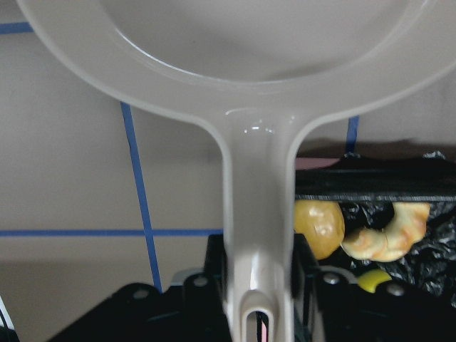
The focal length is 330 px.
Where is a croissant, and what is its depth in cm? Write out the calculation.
Location: (387, 245)
Endpoints: (356, 259), (429, 207)
Span in the image = sqrt((429 - 356)**2 + (259 - 207)**2) = 90 px
Physical span ~ 9.1 cm
Distance = focal length * physical span / span in the image = 330 * 9.1 / 90 = 33.4 cm
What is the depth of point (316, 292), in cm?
10.5
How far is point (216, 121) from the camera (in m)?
0.149
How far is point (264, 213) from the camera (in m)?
0.148
